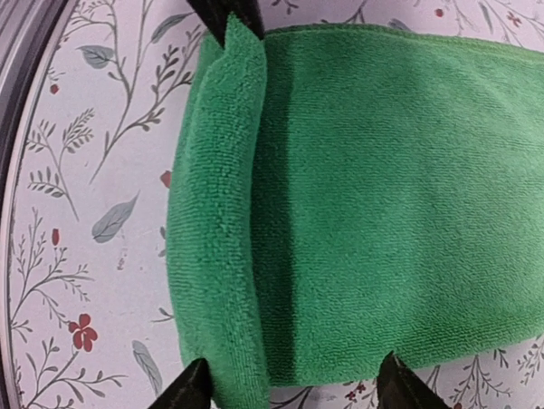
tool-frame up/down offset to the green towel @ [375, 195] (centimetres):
up by 4.6
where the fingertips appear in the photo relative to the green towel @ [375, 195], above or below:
below
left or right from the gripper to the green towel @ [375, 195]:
right
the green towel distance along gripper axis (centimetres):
4.3
